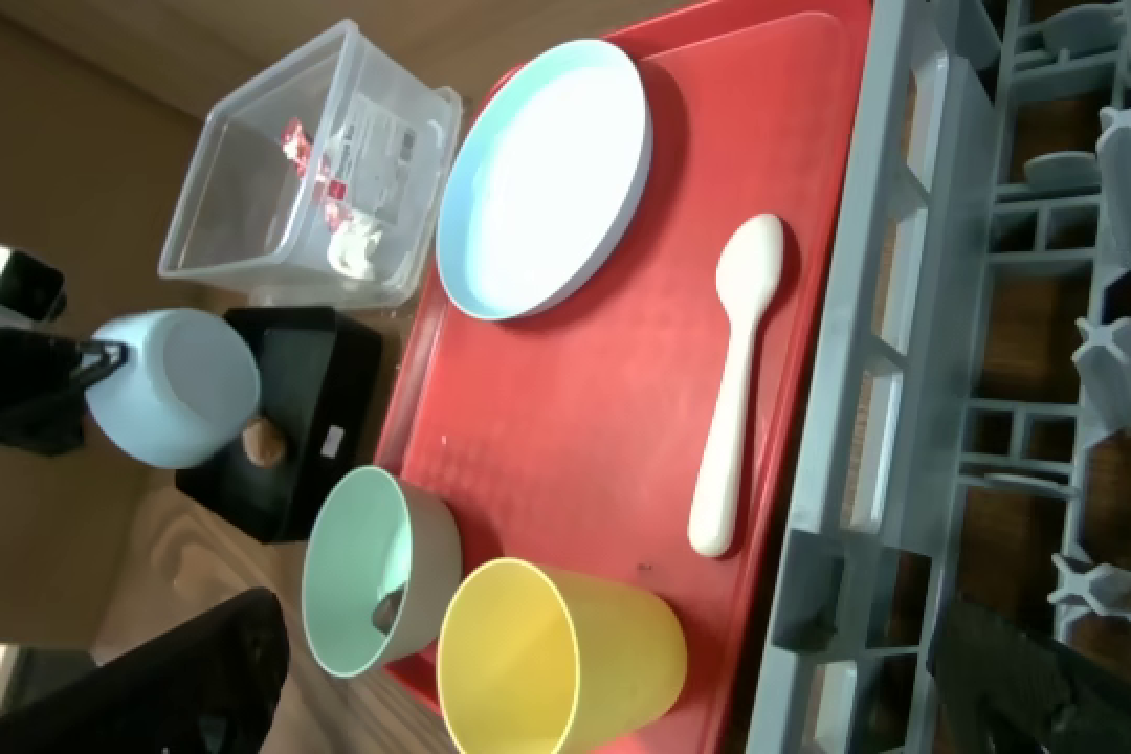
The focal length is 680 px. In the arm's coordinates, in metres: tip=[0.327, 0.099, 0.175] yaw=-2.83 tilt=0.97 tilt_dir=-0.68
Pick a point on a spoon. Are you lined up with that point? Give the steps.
Spoon: pixel (738, 378)
Spot straight below the gripper: (947, 620)
Gap right in the image ≈ -0.071 m
Gap up in the image ≈ 0.100 m
Image right, in the arm's axes = (cos(yaw), sin(yaw)) = (cos(-2.83), sin(-2.83)) = (-0.952, -0.307)
Image up, in the arm's axes = (-sin(yaw), cos(yaw)) = (0.307, -0.952)
Move = gap right · image right + gap up · image up = -0.071 · (-0.952, -0.307) + 0.100 · (0.307, -0.952) = (0.098, -0.073) m
Goal = tip + move = (0.327, 0.099) + (0.098, -0.073) = (0.425, 0.026) m
Length of the move = √(0.098² + (-0.073)²) = 0.122 m
Lined up (within 0.02 m)? 0.122 ≥ 0.02, so no
